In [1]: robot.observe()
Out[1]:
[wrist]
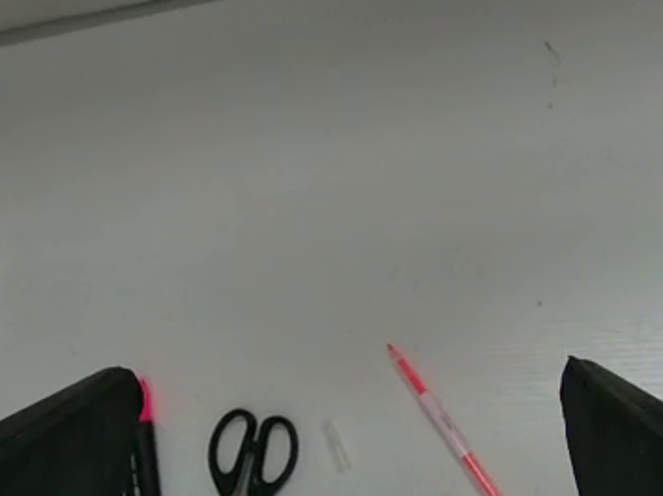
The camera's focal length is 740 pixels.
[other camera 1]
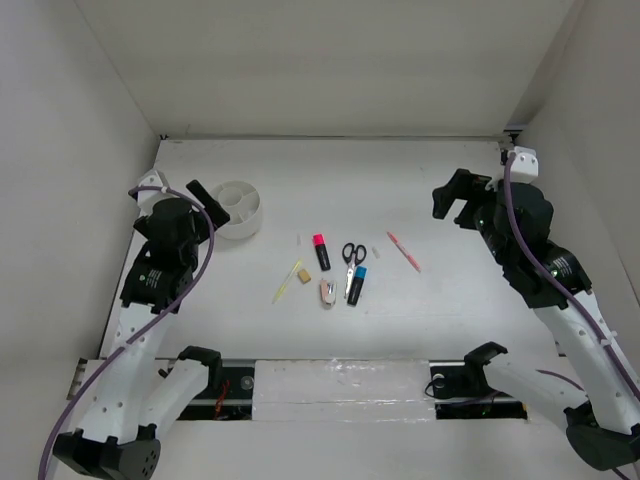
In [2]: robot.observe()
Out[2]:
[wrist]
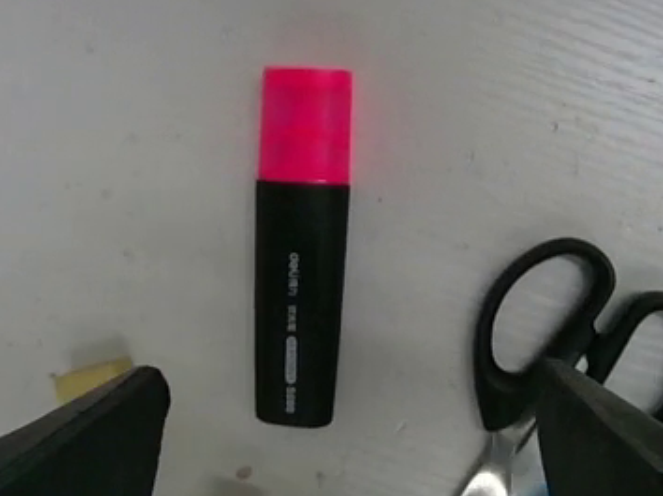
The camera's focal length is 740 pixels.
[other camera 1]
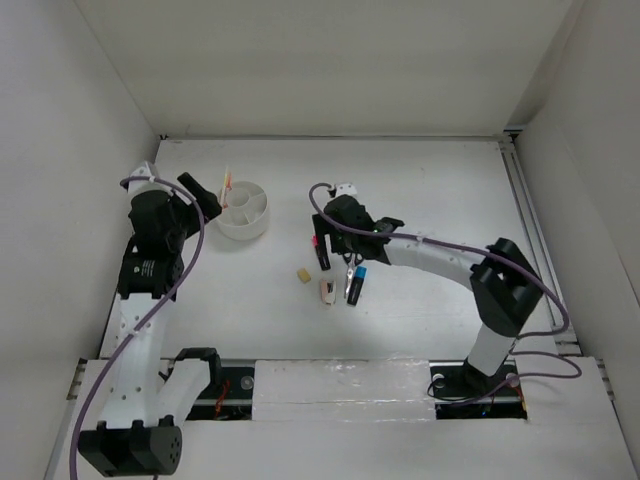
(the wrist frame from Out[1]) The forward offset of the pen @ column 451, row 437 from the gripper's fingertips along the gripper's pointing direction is 5.7 in.
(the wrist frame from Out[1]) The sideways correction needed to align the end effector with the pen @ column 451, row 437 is 2.2 in to the right.
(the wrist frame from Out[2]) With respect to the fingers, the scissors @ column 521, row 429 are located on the right.
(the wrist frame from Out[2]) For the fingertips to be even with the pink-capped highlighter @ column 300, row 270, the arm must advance 2.3 in.
